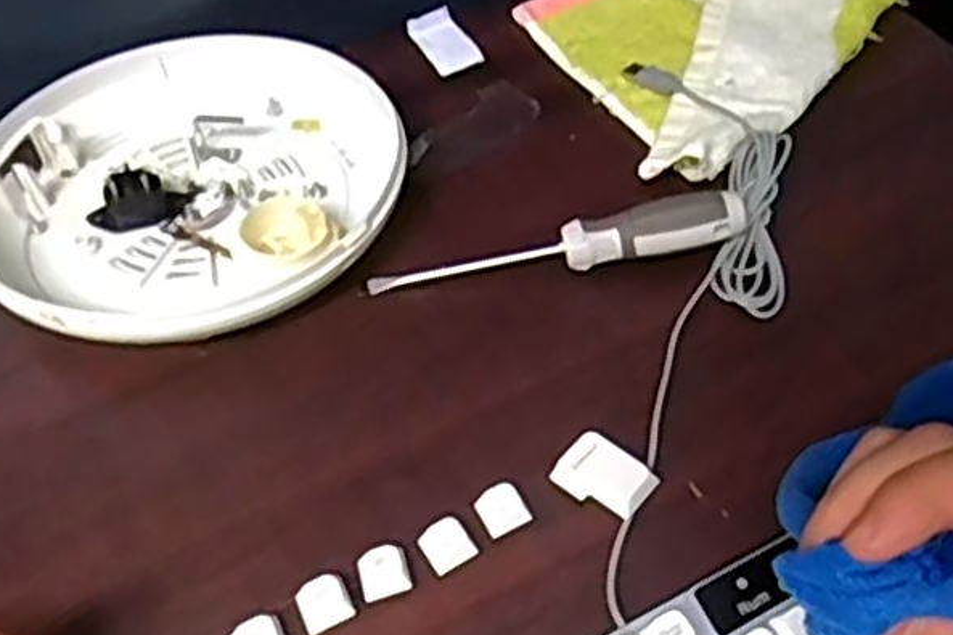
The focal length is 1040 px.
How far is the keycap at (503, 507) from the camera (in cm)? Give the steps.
Opposite edges: (488, 488), (513, 532)
True size across the view ≈ 2.0 cm
Apparent size = √((513 - 488)² + (532 - 488)²) = 51 px
Distance from the camera = focal length · true size / apparent size = 1040 · 2.0 / 51 = 40.8 cm
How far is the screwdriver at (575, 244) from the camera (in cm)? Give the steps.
Opposite edges: (365, 287), (746, 210)
True size across the view ≈ 18.2 cm
Apparent size = √((746 - 365)² + (287 - 210)²) = 389 px
Distance from the camera = focal length · true size / apparent size = 1040 · 18.2 / 389 = 48.7 cm
